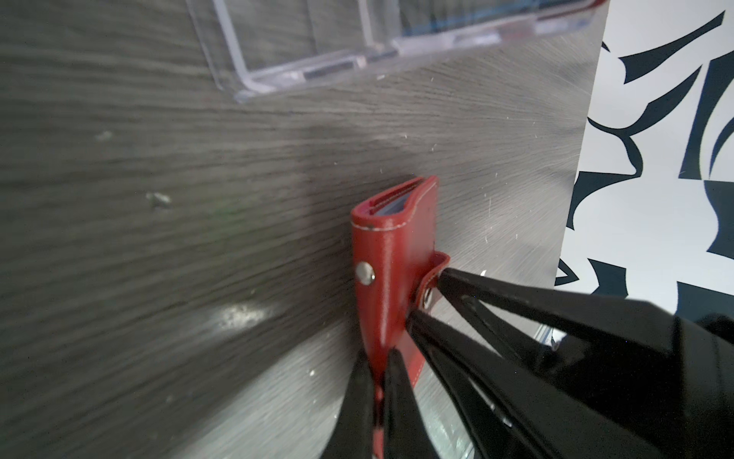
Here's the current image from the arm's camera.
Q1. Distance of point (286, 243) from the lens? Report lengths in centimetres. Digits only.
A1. 8.8

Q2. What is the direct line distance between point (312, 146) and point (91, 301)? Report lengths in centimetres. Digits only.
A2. 6.6

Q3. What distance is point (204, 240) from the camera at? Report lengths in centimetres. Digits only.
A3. 7.0

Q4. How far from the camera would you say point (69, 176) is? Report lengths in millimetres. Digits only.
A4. 51

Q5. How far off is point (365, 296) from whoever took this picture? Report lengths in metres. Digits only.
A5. 0.082

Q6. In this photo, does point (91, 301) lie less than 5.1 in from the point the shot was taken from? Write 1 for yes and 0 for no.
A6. 1

